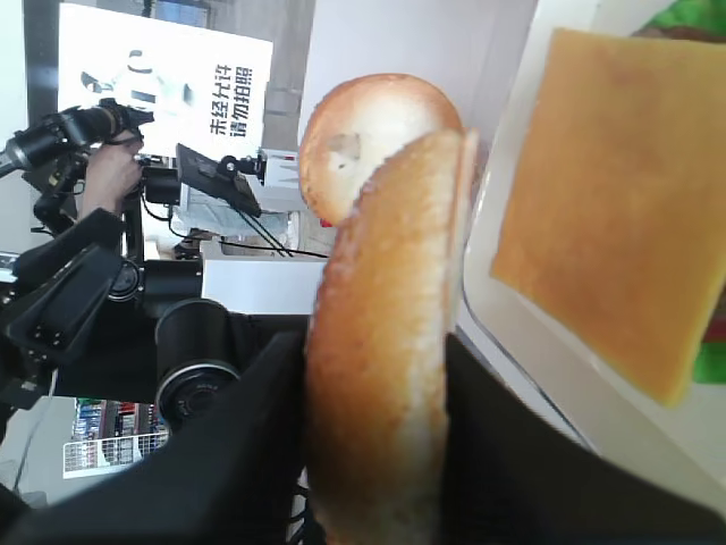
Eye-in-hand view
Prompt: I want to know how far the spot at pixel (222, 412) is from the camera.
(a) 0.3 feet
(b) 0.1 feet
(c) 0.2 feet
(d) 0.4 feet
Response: (a) 0.3 feet

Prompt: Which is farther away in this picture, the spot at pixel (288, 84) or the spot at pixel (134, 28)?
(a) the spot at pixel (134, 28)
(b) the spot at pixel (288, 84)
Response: (b) the spot at pixel (288, 84)

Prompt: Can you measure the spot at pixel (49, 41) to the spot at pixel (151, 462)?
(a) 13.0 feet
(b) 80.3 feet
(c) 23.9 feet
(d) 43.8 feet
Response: (a) 13.0 feet

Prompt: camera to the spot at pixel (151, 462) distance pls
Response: 0.2 feet.

